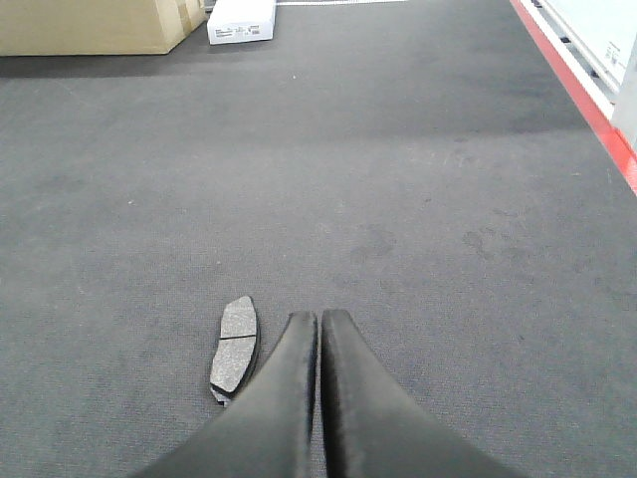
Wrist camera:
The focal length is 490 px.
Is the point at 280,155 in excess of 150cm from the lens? nope
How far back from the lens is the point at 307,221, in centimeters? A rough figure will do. 57cm
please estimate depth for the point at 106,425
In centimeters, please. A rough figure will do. 39cm
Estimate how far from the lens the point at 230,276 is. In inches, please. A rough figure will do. 20in
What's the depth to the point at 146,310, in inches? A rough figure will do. 19in
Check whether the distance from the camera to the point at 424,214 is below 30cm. nope
